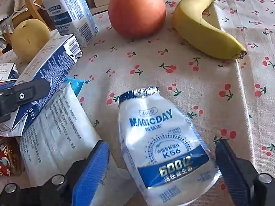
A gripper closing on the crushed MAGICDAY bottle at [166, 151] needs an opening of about 50 millimeters.
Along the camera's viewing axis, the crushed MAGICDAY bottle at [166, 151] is 104 millimeters out.
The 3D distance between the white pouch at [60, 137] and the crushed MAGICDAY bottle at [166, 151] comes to 91 millimeters.
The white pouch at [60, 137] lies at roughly 130 millimeters from the camera.
